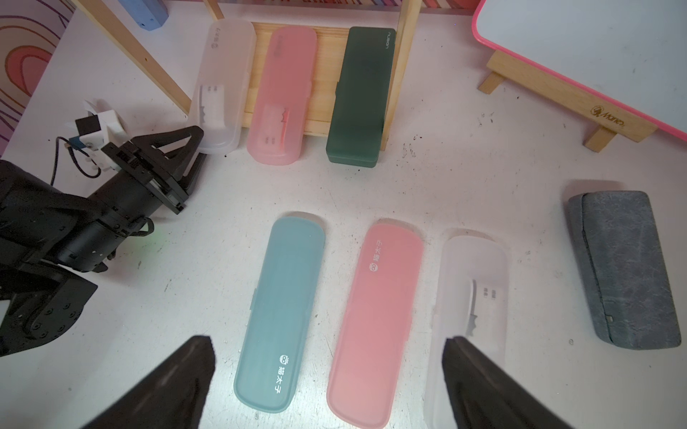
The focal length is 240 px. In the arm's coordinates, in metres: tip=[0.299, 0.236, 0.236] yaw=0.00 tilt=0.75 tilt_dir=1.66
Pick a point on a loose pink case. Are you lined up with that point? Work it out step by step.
Loose pink case: pixel (376, 319)
Going straight down, the gripper lands at: (346, 309)
Error right in the image ~ 0.036 m
Error up in the image ~ -0.009 m
Image right, in the arm's axes = (cos(yaw), sin(yaw)) = (cos(0.00), sin(0.00)) = (1.000, 0.000)
Image up, in the arm's axes = (-sin(yaw), cos(yaw)) = (0.000, 1.000)
Move = error right * image right + error up * image up = 0.036 * (1.000, 0.000) + (-0.009) * (0.000, 1.000) = (0.036, -0.009) m
Goal = tip + move = (0.299, 0.236) + (0.036, -0.009) = (0.335, 0.227) m
Distance to move = sqrt(0.036**2 + (-0.009)**2) = 0.037 m
Lined up (within 0.02 m)? 0.037 >= 0.02, so no
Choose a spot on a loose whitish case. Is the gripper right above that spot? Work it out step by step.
Loose whitish case: pixel (472, 297)
Going straight down, the gripper lands at: (346, 309)
Error right in the image ~ 0.152 m
Error up in the image ~ 0.015 m
Image right, in the arm's axes = (cos(yaw), sin(yaw)) = (cos(0.00), sin(0.00)) = (1.000, 0.000)
Image up, in the arm's axes = (-sin(yaw), cos(yaw)) = (0.000, 1.000)
Move = error right * image right + error up * image up = 0.152 * (1.000, 0.000) + 0.015 * (0.000, 1.000) = (0.152, 0.015) m
Goal = tip + move = (0.299, 0.236) + (0.152, 0.015) = (0.451, 0.251) m
Distance to move = sqrt(0.152**2 + 0.015**2) = 0.153 m
Lined up (within 0.02 m)? 0.153 >= 0.02, so no
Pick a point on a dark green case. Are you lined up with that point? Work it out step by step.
Dark green case: pixel (359, 97)
Going straight down, the gripper lands at: (346, 309)
Error right in the image ~ 0.020 m
Error up in the image ~ 0.257 m
Image right, in the arm's axes = (cos(yaw), sin(yaw)) = (cos(0.00), sin(0.00)) = (1.000, 0.000)
Image up, in the arm's axes = (-sin(yaw), cos(yaw)) = (0.000, 1.000)
Move = error right * image right + error up * image up = 0.020 * (1.000, 0.000) + 0.257 * (0.000, 1.000) = (0.020, 0.257) m
Goal = tip + move = (0.299, 0.236) + (0.020, 0.257) = (0.319, 0.493) m
Distance to move = sqrt(0.020**2 + 0.257**2) = 0.258 m
Lined up (within 0.02 m)? 0.258 >= 0.02, so no
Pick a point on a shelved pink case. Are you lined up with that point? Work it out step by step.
Shelved pink case: pixel (282, 97)
Going straight down, the gripper lands at: (346, 309)
Error right in the image ~ -0.090 m
Error up in the image ~ 0.272 m
Image right, in the arm's axes = (cos(yaw), sin(yaw)) = (cos(0.00), sin(0.00)) = (1.000, 0.000)
Image up, in the arm's axes = (-sin(yaw), cos(yaw)) = (0.000, 1.000)
Move = error right * image right + error up * image up = -0.090 * (1.000, 0.000) + 0.272 * (0.000, 1.000) = (-0.090, 0.272) m
Goal = tip + move = (0.299, 0.236) + (-0.090, 0.272) = (0.209, 0.508) m
Distance to move = sqrt((-0.090)**2 + 0.272**2) = 0.287 m
Lined up (within 0.02 m)? 0.287 >= 0.02, so no
